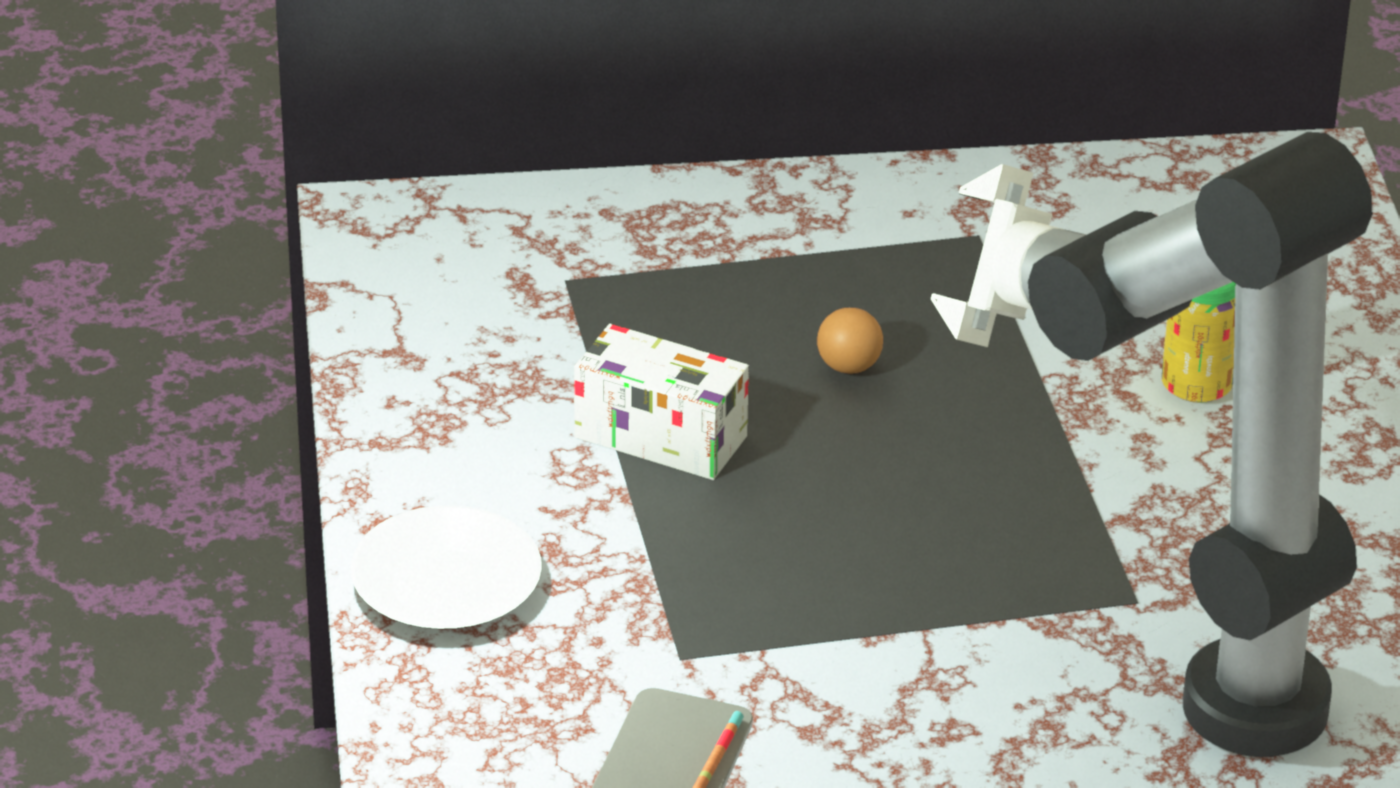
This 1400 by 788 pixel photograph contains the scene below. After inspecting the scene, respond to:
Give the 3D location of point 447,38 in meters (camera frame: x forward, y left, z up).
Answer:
(4.121, 0.235, 0.330)

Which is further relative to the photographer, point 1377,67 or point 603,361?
point 1377,67

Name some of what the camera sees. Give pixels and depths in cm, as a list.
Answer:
- box (661, 401): 369.4 cm
- ball (850, 340): 380.0 cm

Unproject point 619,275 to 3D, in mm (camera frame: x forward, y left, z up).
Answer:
(3947, 72, 105)

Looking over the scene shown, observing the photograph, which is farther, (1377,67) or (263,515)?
(1377,67)

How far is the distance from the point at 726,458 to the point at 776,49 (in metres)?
0.579

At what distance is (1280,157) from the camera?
321.0cm

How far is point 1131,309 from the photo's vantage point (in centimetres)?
336.8

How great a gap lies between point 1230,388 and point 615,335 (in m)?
0.534

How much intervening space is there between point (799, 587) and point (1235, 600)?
39.9cm

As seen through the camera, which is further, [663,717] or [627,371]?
[627,371]

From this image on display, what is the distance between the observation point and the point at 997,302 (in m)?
3.500

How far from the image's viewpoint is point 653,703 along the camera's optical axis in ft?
10.635

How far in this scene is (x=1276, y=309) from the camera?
10.633 feet

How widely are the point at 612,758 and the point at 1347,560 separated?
23.96 inches

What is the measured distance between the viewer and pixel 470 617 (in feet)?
11.694

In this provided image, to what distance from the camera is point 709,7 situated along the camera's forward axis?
13.559ft

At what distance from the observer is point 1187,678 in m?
3.481
